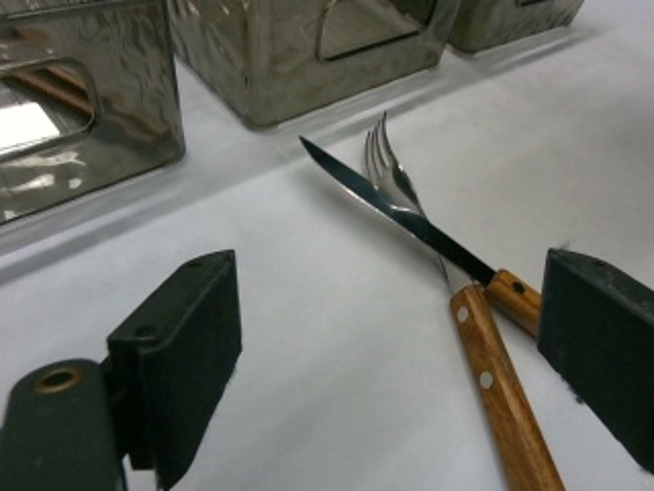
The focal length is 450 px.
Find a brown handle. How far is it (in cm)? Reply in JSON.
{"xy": [528, 465], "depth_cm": 13.8}
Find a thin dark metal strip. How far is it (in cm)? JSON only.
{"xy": [411, 221], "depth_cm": 19.0}
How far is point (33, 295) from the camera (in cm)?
15.6
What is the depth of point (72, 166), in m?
0.170
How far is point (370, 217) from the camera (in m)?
0.207
